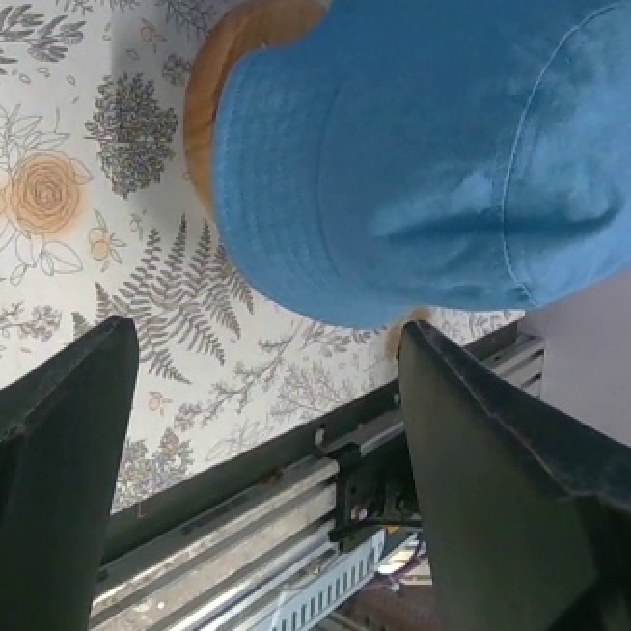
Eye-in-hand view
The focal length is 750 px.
quick one: does the blue hat @ (464, 143) move right or left to get to the round wooden stand @ (271, 22)? left
Considering only the vertical axis of the image, is the blue hat @ (464, 143) down or up from the round wooden stand @ (271, 22)? down
The round wooden stand @ (271, 22) stays put; to reach it, must the blue hat @ (464, 143) move farther from the camera or closer to it? farther
